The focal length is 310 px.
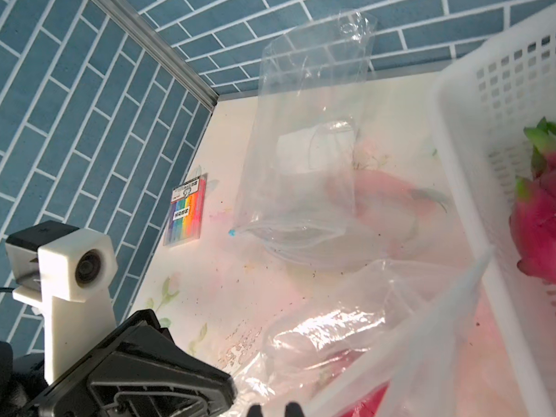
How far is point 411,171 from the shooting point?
431 millimetres

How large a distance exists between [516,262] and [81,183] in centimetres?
70.9

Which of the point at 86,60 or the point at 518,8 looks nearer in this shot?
the point at 518,8

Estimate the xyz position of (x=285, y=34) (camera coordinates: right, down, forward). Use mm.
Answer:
(12, -274, 560)

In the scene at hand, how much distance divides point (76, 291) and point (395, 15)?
1.612 ft

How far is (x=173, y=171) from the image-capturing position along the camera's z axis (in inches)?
30.91

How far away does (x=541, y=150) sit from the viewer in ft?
1.036

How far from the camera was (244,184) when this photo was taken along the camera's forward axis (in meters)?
0.583

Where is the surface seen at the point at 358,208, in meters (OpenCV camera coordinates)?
(0.114, 0.002, 0.451)

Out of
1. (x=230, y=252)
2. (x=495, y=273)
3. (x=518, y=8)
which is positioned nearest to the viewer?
(x=495, y=273)

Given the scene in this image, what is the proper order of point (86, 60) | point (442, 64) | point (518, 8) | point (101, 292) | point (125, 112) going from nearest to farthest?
point (101, 292), point (518, 8), point (442, 64), point (86, 60), point (125, 112)

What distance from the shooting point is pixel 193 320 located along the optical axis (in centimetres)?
53.4

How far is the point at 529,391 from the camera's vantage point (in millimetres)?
199

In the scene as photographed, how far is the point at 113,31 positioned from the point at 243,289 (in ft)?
1.808

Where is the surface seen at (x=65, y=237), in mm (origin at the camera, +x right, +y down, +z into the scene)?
(-119, 16, 168)

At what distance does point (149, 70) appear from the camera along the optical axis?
71.4cm

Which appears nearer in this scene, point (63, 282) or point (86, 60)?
point (63, 282)

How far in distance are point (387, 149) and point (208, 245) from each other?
0.351 meters

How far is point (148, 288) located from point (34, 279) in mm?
511

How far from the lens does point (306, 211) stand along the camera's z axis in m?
0.493

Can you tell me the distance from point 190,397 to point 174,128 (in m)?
0.703

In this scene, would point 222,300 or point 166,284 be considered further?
point 166,284

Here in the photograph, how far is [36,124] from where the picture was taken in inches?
21.97
